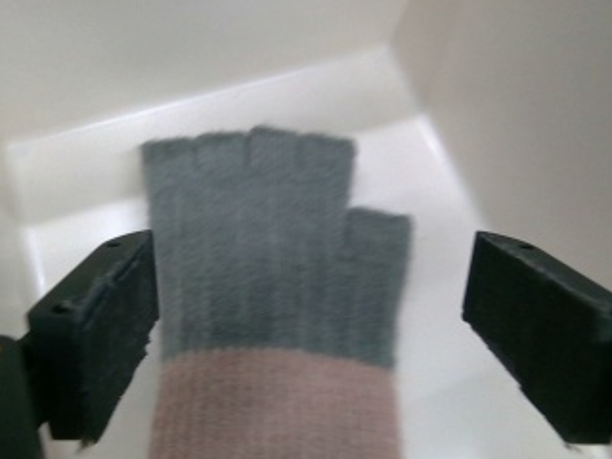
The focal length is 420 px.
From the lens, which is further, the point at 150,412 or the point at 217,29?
the point at 217,29

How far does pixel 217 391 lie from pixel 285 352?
32 millimetres

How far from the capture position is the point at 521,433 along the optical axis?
18.2 cm

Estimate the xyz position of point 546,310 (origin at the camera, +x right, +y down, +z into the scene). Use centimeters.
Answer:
(4.4, 1.5, 7.9)

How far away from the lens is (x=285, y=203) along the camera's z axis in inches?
7.40

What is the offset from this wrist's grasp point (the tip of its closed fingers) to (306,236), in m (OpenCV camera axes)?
(-0.001, -0.005, 0.072)

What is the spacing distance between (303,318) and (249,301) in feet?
0.08

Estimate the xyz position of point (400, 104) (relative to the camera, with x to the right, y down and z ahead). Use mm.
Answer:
(51, -68, 228)

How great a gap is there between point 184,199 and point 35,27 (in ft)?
0.30

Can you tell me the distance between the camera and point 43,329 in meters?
0.06

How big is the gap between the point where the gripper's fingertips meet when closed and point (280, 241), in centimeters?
7.1

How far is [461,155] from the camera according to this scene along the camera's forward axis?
8.50 inches

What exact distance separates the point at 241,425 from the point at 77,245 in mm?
109

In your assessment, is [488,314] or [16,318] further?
[16,318]

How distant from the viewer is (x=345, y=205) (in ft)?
0.63

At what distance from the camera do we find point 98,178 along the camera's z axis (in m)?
0.19

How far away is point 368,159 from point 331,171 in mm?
28

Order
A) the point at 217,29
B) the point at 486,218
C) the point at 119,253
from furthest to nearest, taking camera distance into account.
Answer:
the point at 486,218
the point at 217,29
the point at 119,253

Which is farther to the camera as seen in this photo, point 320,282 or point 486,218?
point 486,218

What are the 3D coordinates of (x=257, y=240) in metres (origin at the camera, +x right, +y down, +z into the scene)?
(-0.022, 0.005, 0.182)

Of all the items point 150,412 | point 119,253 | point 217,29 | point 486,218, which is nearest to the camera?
point 119,253

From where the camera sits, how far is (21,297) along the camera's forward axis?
171 mm

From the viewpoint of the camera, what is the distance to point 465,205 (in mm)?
214

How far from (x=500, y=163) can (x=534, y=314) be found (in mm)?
133

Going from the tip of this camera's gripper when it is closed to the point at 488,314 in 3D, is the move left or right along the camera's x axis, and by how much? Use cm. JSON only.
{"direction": "right", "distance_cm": 3.9}

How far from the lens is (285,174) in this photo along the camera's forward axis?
0.19 meters

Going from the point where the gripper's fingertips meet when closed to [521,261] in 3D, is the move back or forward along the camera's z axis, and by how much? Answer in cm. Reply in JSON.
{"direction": "back", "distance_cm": 2.9}
